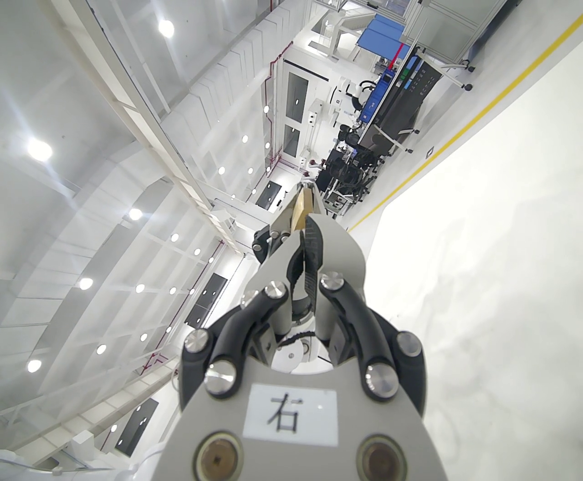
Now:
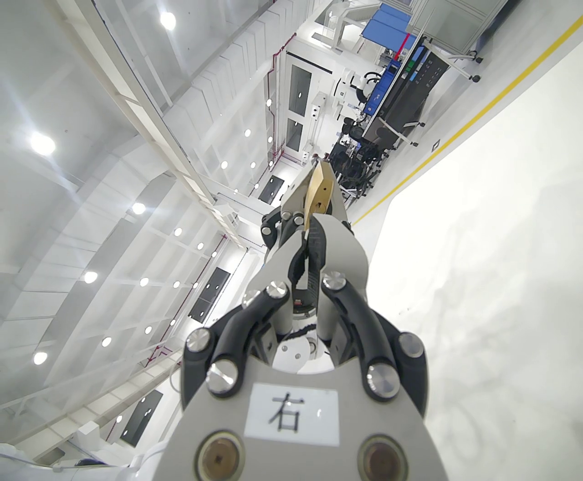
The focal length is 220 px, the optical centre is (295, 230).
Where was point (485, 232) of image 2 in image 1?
[468, 242]
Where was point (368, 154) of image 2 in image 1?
[364, 160]
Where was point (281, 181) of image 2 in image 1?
[279, 187]
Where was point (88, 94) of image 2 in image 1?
[86, 100]
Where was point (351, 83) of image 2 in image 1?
[347, 91]
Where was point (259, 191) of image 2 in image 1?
[256, 197]
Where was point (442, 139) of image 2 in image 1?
[435, 146]
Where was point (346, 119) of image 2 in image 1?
[342, 126]
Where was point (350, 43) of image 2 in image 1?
[346, 51]
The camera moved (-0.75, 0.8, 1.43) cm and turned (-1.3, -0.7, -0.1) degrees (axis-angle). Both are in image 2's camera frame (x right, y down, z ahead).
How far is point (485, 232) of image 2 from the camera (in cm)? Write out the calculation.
Same point in image 1: (468, 242)
Lens distortion: too large to triangulate
Depth by eye ≈ 27.9 cm
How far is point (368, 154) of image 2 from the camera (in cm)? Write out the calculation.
Same point in image 1: (364, 160)
Lens distortion: small
Corrected for the turn = (364, 160) rotated by (1.3, 0.7, 0.1) degrees = (368, 154)
Shift in x = 368 − 368 = 0 px, too small to triangulate
Depth by eye ≈ 449.9 cm
